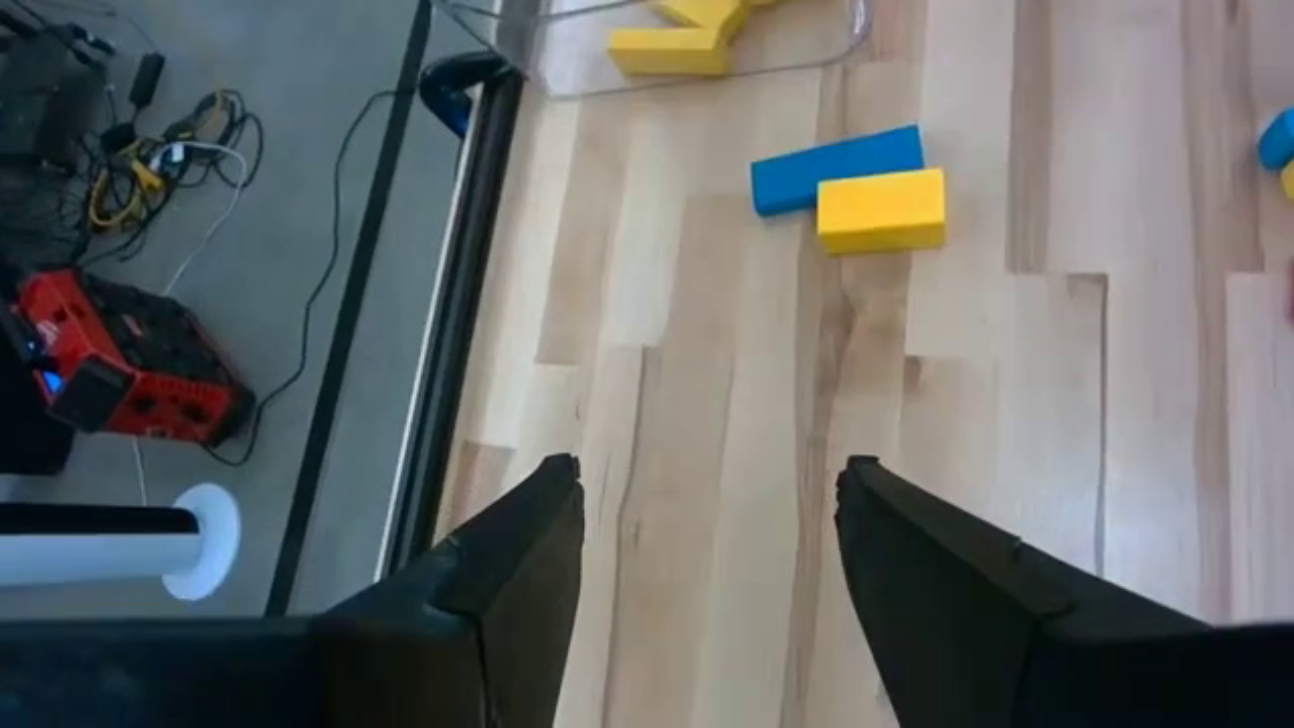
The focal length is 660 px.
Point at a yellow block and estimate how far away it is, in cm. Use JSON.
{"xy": [878, 211], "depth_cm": 32.4}
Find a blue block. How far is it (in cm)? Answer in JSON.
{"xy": [882, 152], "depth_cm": 34.5}
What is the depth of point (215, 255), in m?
2.008
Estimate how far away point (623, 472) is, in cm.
37.8
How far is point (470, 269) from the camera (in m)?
0.444
